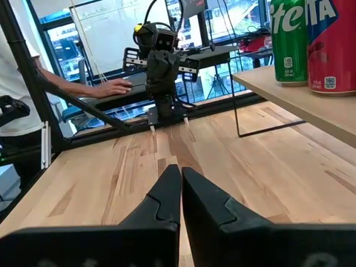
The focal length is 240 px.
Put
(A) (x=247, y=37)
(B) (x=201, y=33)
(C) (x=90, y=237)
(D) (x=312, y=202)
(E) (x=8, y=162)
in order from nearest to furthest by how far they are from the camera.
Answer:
1. (C) (x=90, y=237)
2. (D) (x=312, y=202)
3. (E) (x=8, y=162)
4. (B) (x=201, y=33)
5. (A) (x=247, y=37)

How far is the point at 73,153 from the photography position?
716 mm

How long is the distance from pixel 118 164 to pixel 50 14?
356.2cm

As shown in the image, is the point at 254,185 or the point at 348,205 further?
the point at 254,185

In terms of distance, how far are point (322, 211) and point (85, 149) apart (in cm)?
63.8

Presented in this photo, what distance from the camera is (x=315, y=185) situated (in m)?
0.365

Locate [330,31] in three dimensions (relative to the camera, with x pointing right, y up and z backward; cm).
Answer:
(14.7, 9.7, -23.9)

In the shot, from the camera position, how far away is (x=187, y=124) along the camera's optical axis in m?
0.731

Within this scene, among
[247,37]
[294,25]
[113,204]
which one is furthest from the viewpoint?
[247,37]

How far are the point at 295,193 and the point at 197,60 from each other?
14.70 inches

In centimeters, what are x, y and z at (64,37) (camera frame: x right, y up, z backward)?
(-162.8, 137.2, -331.5)

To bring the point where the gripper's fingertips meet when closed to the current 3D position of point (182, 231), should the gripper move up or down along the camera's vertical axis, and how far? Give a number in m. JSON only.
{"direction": "down", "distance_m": 0.117}

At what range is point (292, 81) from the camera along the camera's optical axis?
0.326 meters

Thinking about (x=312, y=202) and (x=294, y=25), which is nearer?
(x=294, y=25)

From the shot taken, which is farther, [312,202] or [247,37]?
[247,37]

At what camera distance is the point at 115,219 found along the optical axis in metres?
0.386

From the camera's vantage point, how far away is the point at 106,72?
329.5cm

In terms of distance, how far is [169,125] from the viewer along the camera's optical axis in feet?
2.496

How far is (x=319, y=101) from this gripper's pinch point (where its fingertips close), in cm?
22.1

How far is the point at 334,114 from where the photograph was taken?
22.7 cm

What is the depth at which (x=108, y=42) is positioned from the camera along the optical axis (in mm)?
3144

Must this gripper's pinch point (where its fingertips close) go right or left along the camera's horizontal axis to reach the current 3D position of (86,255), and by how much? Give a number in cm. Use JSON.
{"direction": "left", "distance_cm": 1.7}

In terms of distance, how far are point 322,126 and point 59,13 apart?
385.2cm

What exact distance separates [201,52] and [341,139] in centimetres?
108.4

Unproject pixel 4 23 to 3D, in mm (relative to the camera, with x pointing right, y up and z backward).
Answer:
(-465, 295, -608)

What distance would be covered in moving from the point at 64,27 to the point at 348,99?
3.791 metres

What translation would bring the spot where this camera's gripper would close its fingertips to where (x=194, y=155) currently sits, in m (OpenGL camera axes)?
(0.031, -0.030, -0.427)
